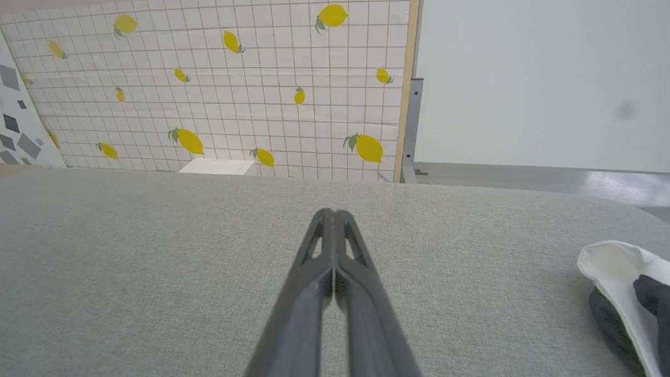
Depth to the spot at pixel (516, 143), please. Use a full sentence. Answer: In camera coordinates, the spot at pixel (516, 143) has a depth of 103.8 centimetres.
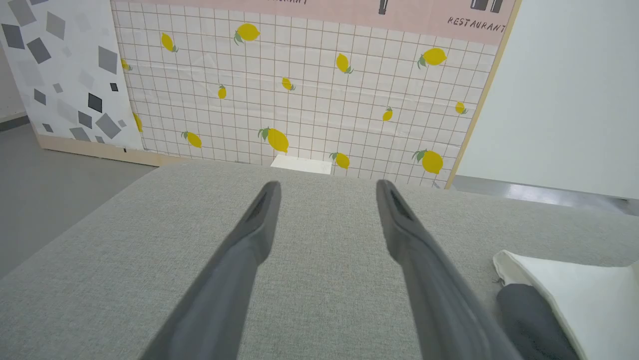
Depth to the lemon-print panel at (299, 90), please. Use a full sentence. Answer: In camera coordinates, the lemon-print panel at (299, 90) has a depth of 86.1 centimetres.
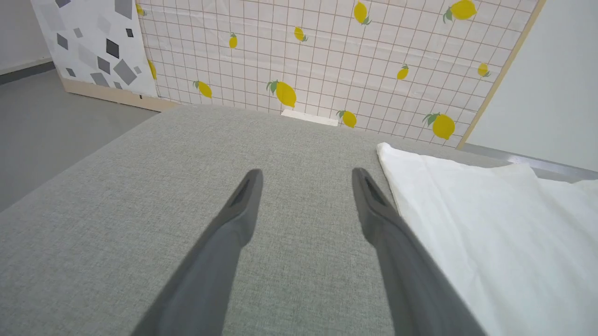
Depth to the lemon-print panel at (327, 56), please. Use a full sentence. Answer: In camera coordinates, the lemon-print panel at (327, 56) has a depth of 78.7 centimetres.
